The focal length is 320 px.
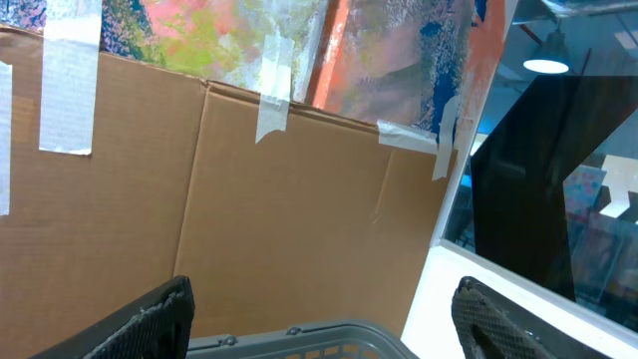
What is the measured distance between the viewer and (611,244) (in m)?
0.568

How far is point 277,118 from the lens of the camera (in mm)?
499

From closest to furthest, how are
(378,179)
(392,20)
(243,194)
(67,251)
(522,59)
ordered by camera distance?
(67,251) → (243,194) → (392,20) → (378,179) → (522,59)

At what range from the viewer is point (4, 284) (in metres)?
0.373

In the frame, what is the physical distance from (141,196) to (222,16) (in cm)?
26.2

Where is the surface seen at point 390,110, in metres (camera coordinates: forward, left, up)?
(0.623, -0.132, 0.134)

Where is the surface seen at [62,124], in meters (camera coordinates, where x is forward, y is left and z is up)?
(0.361, 0.292, 0.063)

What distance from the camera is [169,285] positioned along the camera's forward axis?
8.8 centimetres

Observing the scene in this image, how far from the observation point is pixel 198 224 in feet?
1.564

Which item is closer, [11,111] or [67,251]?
[11,111]

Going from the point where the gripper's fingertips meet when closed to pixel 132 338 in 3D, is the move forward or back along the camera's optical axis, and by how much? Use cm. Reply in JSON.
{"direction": "back", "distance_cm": 2.5}

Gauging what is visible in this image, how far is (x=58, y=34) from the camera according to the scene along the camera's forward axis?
34.1 centimetres

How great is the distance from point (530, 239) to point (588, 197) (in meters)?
0.131

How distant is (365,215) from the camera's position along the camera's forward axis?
65.4 centimetres

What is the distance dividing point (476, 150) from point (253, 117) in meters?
0.561

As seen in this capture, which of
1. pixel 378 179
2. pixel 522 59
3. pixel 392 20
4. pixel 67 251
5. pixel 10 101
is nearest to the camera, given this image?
pixel 10 101

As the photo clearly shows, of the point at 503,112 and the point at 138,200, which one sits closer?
the point at 138,200

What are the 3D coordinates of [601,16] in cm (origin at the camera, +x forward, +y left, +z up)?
(61.0, -53.2, 31.1)

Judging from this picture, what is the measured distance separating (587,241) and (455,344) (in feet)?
1.181

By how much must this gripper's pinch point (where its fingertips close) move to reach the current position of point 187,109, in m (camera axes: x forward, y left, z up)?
(0.332, 0.176, 0.127)

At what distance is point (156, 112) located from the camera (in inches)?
16.08

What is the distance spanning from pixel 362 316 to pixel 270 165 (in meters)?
0.440

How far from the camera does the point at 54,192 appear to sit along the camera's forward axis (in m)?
0.374

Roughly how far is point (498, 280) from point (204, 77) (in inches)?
27.60

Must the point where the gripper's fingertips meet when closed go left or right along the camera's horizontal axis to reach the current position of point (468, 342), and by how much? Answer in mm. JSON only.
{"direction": "right", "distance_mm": 40}

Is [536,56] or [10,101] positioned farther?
[536,56]

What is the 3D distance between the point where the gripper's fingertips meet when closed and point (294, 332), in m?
0.419
